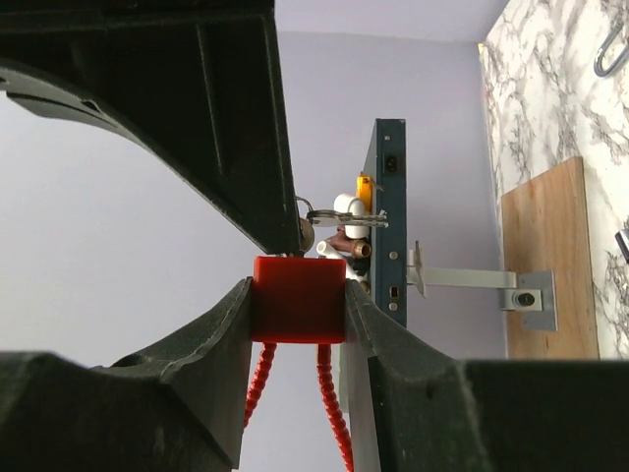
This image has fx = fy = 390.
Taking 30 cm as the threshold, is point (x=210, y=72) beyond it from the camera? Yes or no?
no

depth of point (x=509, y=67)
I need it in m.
0.819 m

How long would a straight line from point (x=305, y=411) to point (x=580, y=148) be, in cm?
65.8 cm

